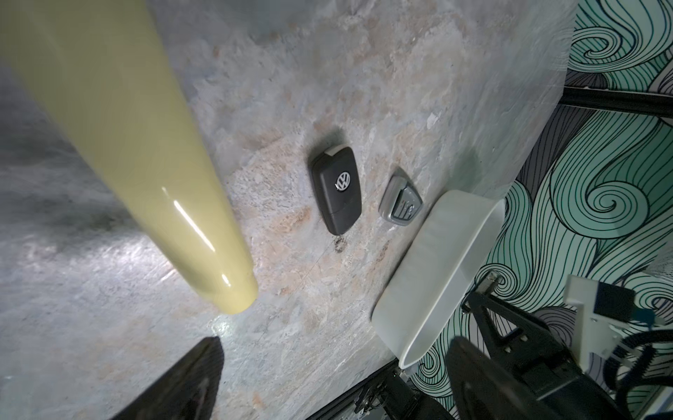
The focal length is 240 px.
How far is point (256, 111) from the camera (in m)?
0.118
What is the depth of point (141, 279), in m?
0.114
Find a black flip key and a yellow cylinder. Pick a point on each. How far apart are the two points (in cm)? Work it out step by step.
Black flip key: pixel (333, 167), depth ≈ 14.7 cm
Yellow cylinder: pixel (82, 50), depth ≈ 5.5 cm
Gap in the image plane ≈ 6.0 cm
Depth gap = 14.7 - 5.5 = 9.2 cm
Straight-line distance = √(gap in the image plane² + depth gap²) = √(6.0² + 9.2²) = 11.0 cm
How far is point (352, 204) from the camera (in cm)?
17.5
